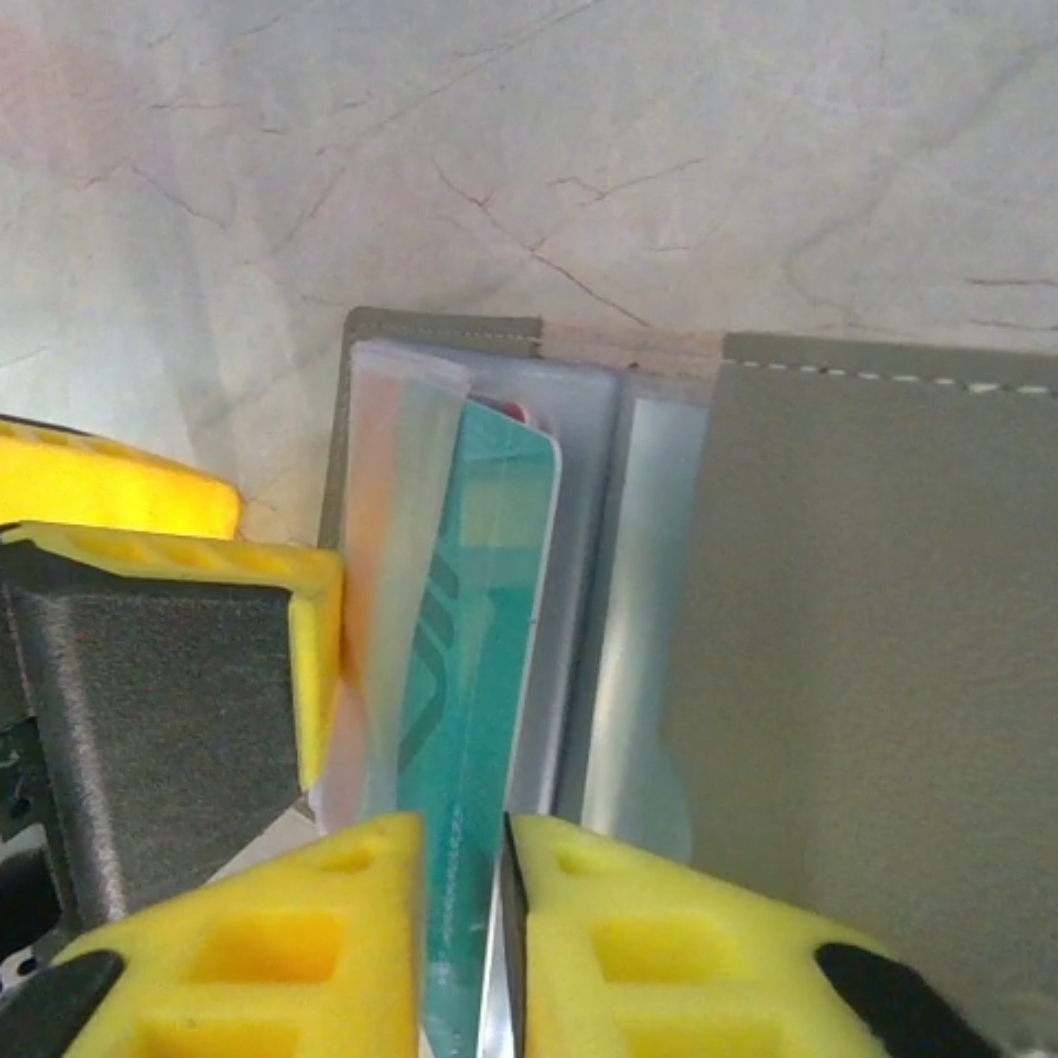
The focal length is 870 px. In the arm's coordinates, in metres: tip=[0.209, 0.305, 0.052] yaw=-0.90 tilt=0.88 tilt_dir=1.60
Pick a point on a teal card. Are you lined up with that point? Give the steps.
Teal card: pixel (494, 620)
Spot straight below the gripper: (622, 799)
Gap right in the picture ≈ -0.009 m
Gap up in the picture ≈ 0.024 m
Picture right, in the arm's axes = (cos(yaw), sin(yaw)) = (cos(-0.90), sin(-0.90)) = (0.622, -0.783)
Picture up, in the arm's axes = (-sin(yaw), cos(yaw)) = (0.783, 0.622)
Move = gap right · picture right + gap up · picture up = -0.009 · (0.622, -0.783) + 0.024 · (0.783, 0.622) = (0.013, 0.022) m
Target = tip + move = (0.209, 0.305) + (0.013, 0.022) = (0.222, 0.327) m
Distance to move = √(0.013² + 0.022²) = 0.026 m
Lined up (within 0.02 m)? 0.026 ≥ 0.02, so no
